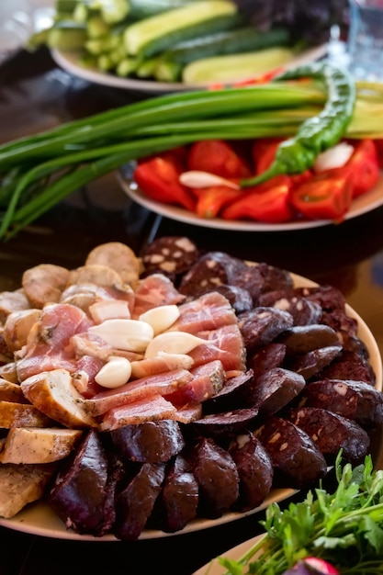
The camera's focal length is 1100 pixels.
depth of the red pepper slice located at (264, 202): 0.852 meters.
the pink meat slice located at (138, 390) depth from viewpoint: 0.649 meters.
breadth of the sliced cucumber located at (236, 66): 0.026 meters.
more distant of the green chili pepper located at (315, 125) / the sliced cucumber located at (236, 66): The sliced cucumber.
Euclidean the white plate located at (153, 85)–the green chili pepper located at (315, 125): 0.277 meters.
